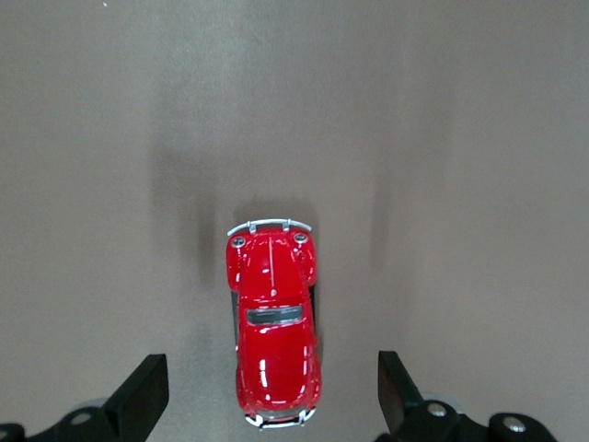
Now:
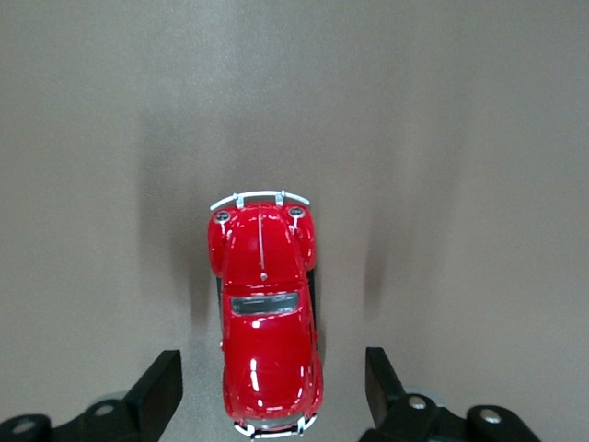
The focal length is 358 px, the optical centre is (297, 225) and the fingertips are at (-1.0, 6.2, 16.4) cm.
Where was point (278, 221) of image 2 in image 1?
[285, 245]
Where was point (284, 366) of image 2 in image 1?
[289, 366]
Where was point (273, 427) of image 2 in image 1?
[279, 418]
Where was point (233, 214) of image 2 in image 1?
[247, 238]
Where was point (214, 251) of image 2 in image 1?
[231, 269]
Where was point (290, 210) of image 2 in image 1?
[295, 236]
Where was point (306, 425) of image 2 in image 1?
[306, 417]
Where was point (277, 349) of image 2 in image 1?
[283, 352]
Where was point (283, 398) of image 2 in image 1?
[287, 393]
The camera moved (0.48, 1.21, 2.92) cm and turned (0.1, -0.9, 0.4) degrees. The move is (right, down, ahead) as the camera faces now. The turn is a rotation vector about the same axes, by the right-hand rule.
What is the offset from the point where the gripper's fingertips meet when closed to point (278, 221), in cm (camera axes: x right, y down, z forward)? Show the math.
Same point in image 1: (285, 245)
Lens distortion: small
With the camera's turn undone = (285, 245) rotated by (-0.1, 0.9, -0.4) degrees = (291, 246)
Disparity in y = 246 - 221 = 25 px
Pixels from centre = 246 - 225 = 21 px
Depth = (focal length * move down - pixels from centre * move ahead) / disparity = (358 * 1.21 - 21 * 2.92) / 25 = (433.18 - 61.32) / 25 = 371.86 / 25 = 14.9 cm
Right of the camera = (x - centre x) * depth / focal length = (278 - 297) * 14.9 / 358 = -0.8 cm
Down from the camera = (y - centre y) * depth / focal length = (221 - 225) * 14.9 / 358 = -0.2 cm
Offset = (right, down, depth) - fingertips = (-0.8, -0.2, 14.9) - (-1.0, 6.2, 16.4) = (0.2, -6.4, -1.5) cm
Would the fingertips close on that exact spot? no
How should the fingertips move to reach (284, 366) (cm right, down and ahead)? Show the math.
Same point in image 1: (289, 366)
Lens distortion: small
With the camera's turn undone = (289, 366) rotated by (-0.1, 0.9, -0.4) degrees = (296, 367)
Disparity in x = 296 - 284 = 12 px
Pixels from centre = 296 - 297 = -1 px
Depth = (focal length * move right - pixels from centre * move ahead) / disparity = (358 * 0.48 - (-1) * 2.92) / 12 = (171.84 - (-2.92)) / 12 = 174.76 / 12 = 14.6 cm
Right of the camera = (x - centre x) * depth / focal length = (284 - 297) * 14.6 / 358 = -0.5 cm
Down from the camera = (y - centre y) * depth / focal length = (366 - 225) * 14.6 / 358 = 5.8 cm
Offset = (right, down, depth) - fingertips = (-0.5, 5.8, 14.6) - (-1.0, 6.2, 16.4) = (0.5, -0.4, -1.8) cm
Would the fingertips close on that exact spot? yes
